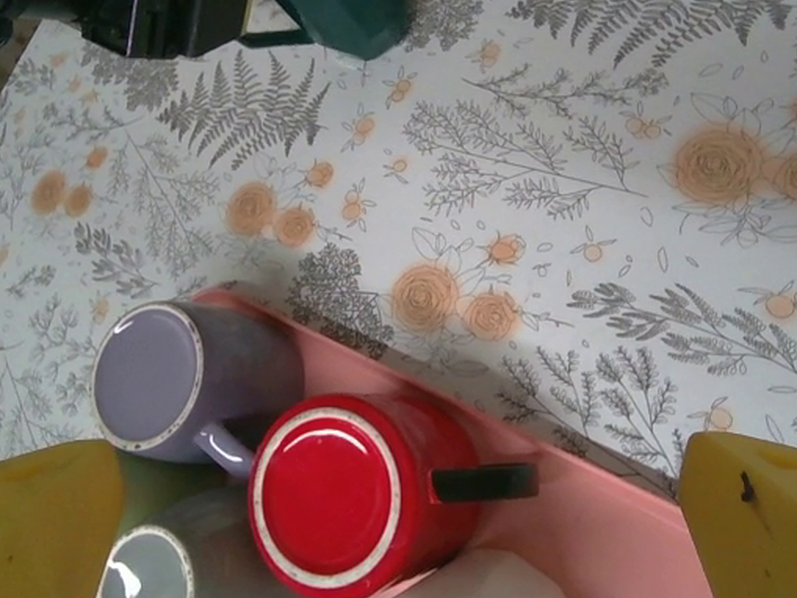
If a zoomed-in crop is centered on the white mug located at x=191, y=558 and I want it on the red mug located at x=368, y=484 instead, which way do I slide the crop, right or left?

right

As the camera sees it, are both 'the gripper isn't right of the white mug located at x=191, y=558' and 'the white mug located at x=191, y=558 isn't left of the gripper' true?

no

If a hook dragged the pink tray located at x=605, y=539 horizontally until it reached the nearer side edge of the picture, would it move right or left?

right

